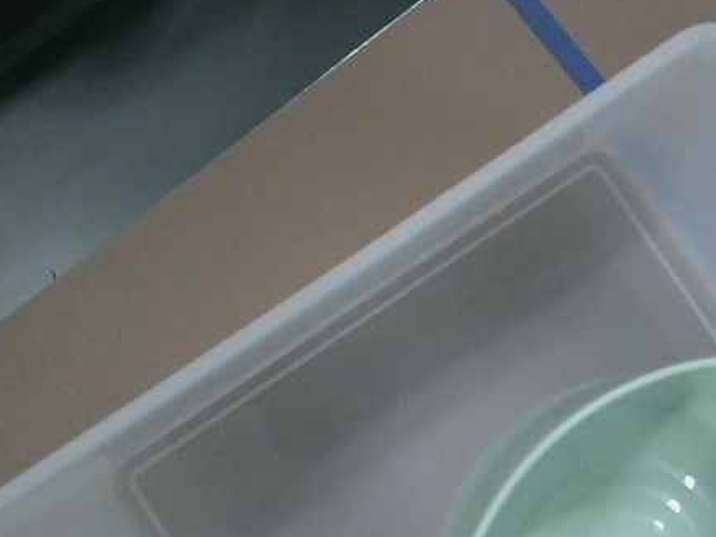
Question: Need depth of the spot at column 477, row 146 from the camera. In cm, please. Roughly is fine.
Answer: 29

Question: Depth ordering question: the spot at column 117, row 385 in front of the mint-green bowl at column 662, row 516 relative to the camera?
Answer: no

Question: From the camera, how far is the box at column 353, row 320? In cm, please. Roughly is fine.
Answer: 28

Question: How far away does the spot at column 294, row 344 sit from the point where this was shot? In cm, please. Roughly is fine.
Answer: 28

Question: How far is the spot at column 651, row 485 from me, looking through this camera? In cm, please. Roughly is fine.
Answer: 23

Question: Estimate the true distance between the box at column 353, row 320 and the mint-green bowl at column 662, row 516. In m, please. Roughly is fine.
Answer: 0.12

